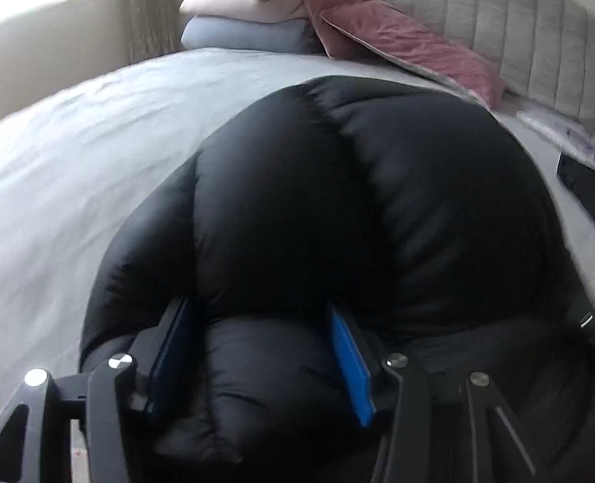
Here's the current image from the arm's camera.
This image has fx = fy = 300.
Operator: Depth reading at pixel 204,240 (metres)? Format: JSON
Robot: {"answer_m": 0.106}
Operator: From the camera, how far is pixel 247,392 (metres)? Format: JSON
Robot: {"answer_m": 0.078}
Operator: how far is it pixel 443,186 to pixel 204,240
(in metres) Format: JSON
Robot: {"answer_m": 0.099}
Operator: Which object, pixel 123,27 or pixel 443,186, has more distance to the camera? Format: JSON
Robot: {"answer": "pixel 123,27"}
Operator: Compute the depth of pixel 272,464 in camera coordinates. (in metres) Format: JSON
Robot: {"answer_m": 0.067}
